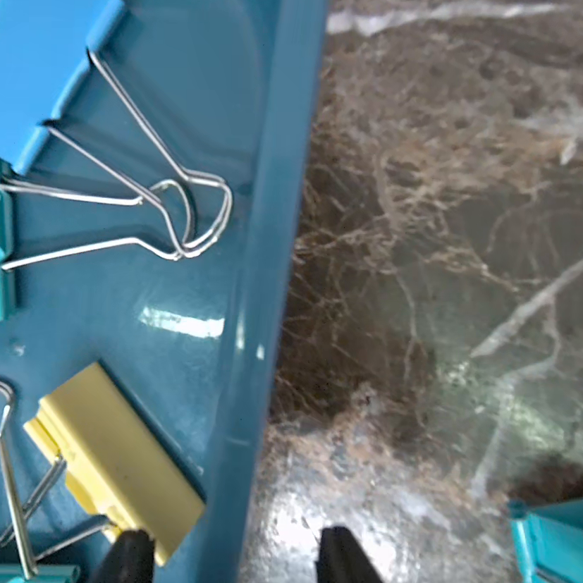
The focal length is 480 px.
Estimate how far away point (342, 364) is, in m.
0.127
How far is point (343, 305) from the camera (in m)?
0.125
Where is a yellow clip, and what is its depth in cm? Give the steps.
Position in the image: (126, 482)
Edges: (56, 389), (175, 549)
Size in pixels = √((175 − 56)² + (549 − 389)²) = 199 px
Real size ≈ 5.0 cm
Distance from the camera = focal length × real size ÷ size in pixels = 480 × 5.0 ÷ 199 = 12.1 cm
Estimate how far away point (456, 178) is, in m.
0.115
